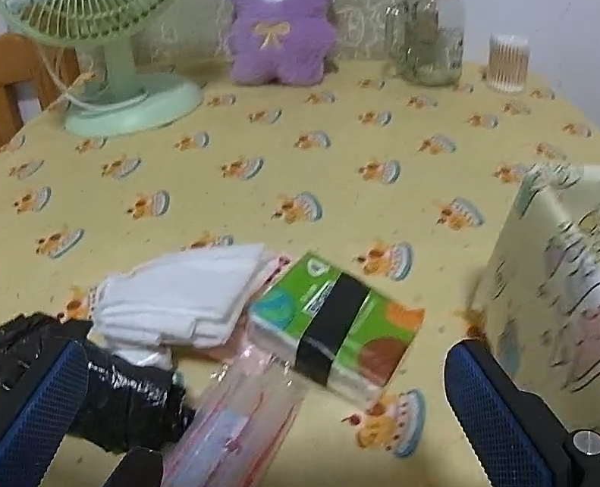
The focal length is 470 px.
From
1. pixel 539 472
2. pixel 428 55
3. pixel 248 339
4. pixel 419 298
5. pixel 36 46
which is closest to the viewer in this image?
pixel 539 472

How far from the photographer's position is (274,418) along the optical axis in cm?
19.0

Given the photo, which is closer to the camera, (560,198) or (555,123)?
(560,198)

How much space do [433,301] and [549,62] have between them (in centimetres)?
58.6

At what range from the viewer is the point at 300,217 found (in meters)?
0.333

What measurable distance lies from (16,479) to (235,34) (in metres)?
0.573

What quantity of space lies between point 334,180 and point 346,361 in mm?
201

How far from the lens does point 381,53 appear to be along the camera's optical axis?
2.118 feet

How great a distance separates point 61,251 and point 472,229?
0.294 meters

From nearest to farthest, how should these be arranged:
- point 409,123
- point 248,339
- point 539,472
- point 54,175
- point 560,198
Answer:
1. point 539,472
2. point 560,198
3. point 248,339
4. point 54,175
5. point 409,123

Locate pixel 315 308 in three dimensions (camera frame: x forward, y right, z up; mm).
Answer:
(221, 8, -31)

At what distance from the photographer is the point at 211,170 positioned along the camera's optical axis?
0.395 m

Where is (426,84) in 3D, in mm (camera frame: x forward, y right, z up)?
(557, 164, 200)

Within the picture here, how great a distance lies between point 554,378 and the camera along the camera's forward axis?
0.471 feet

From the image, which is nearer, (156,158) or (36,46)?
(156,158)

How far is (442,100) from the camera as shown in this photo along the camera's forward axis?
1.698 ft

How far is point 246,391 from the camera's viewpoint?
199mm

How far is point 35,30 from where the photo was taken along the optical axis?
1.159 feet

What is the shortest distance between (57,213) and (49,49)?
0.418 metres

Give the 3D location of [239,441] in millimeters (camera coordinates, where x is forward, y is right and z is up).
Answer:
(178, -24, -81)

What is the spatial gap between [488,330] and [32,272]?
0.955 feet

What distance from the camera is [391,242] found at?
306mm

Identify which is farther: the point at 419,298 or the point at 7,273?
the point at 7,273
